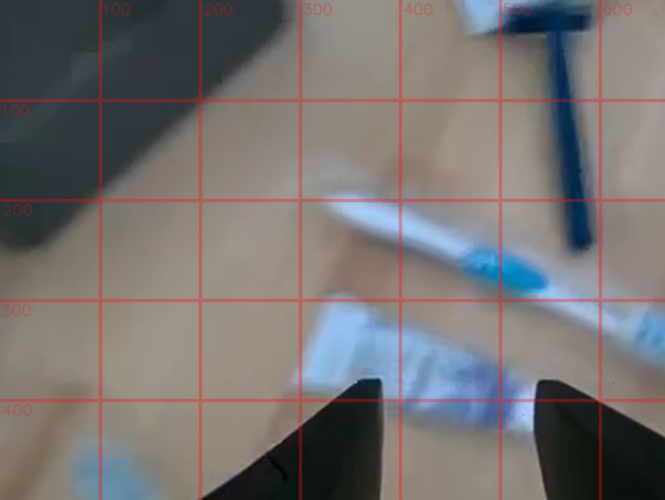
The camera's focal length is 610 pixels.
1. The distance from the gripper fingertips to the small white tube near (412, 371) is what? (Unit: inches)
4.7
